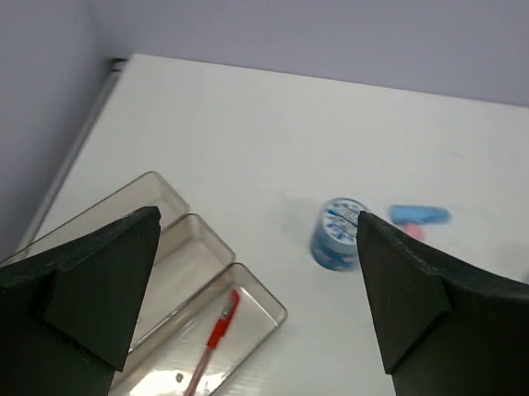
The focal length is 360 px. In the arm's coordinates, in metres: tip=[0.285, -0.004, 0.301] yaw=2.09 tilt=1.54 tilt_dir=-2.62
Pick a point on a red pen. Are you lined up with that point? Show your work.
Red pen: pixel (217, 330)
Where the gripper would land if lowered straight down: (237, 362)
Error right in the image: about -0.024 m
Error up in the image: about 0.030 m
Image right, in the arm's axes = (cos(yaw), sin(yaw)) = (cos(2.09), sin(2.09)) = (-0.496, 0.868)
Image up, in the arm's axes = (-sin(yaw), cos(yaw)) = (-0.868, -0.496)
Move = error right * image right + error up * image up = -0.024 * (-0.496, 0.868) + 0.030 * (-0.868, -0.496) = (-0.014, -0.036) m
Target = tip + move = (0.285, -0.004) + (-0.014, -0.036) = (0.271, -0.040) m
Distance to move = sqrt((-0.014)^2 + (-0.036)^2) = 0.039 m
Lined up (within 0.02 m)? 0.039 >= 0.02, so no
